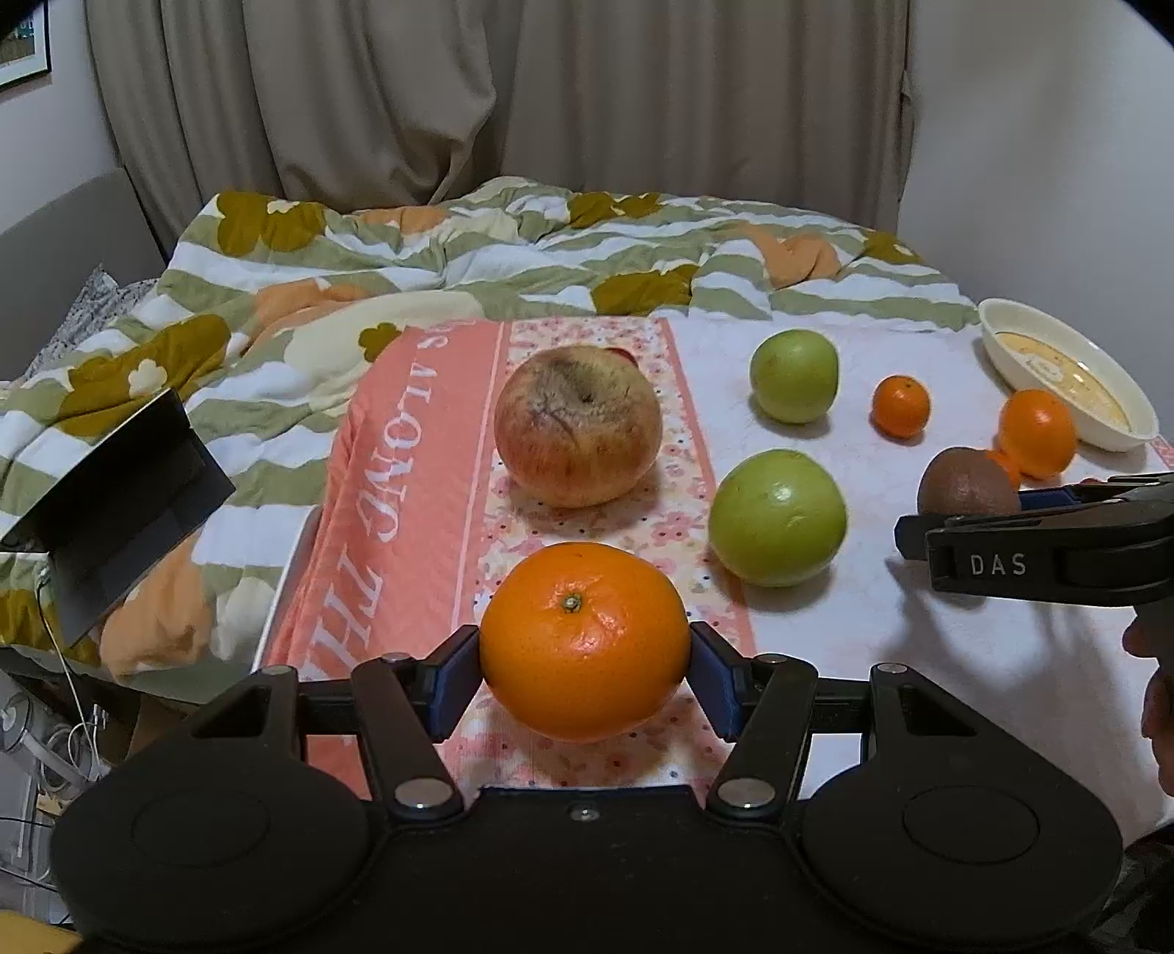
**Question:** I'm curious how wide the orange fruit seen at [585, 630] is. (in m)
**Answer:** 0.053 metres

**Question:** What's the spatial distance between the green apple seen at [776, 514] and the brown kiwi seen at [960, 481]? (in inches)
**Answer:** 3.8 inches

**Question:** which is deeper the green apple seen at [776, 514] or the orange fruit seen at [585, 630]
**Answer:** the green apple

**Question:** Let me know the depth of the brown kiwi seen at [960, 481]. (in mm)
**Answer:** 201 millimetres

